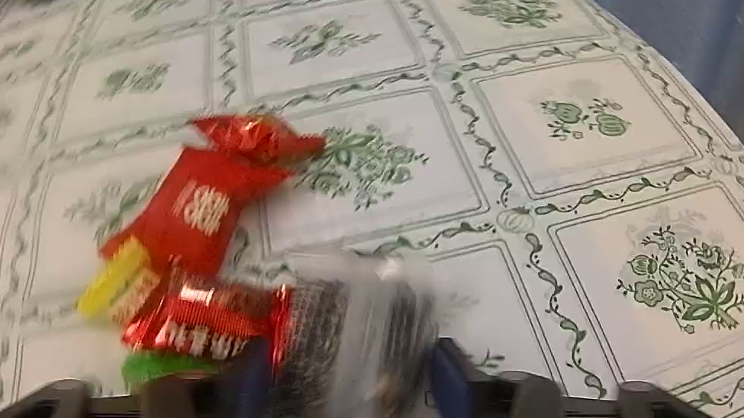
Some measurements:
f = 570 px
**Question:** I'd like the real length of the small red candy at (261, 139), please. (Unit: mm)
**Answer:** Approx. 46 millimetres.

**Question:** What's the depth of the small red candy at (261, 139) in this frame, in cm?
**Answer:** Approx. 21.6 centimetres.

